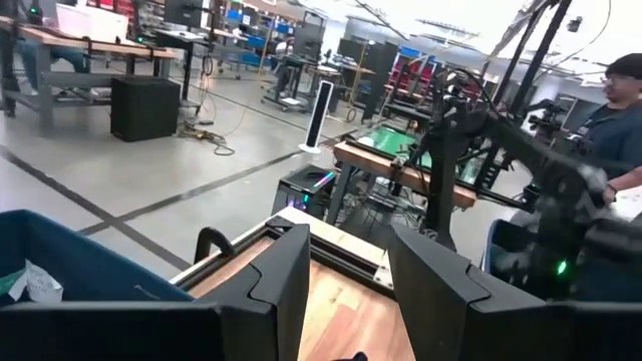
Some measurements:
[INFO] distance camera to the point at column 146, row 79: 322.0 centimetres.
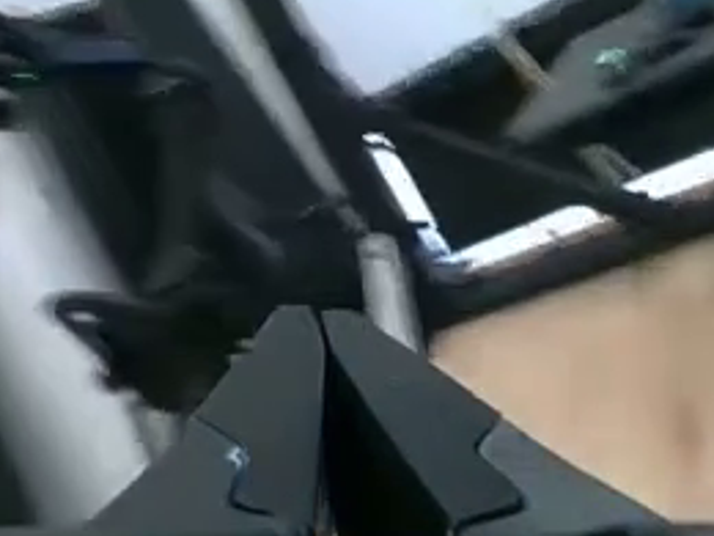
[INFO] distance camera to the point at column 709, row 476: 47.8 centimetres.
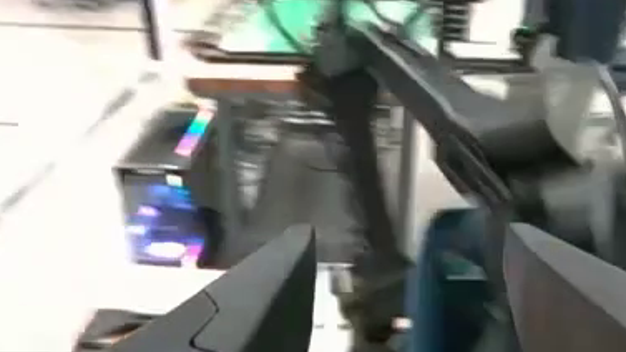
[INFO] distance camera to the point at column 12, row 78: 399.5 centimetres.
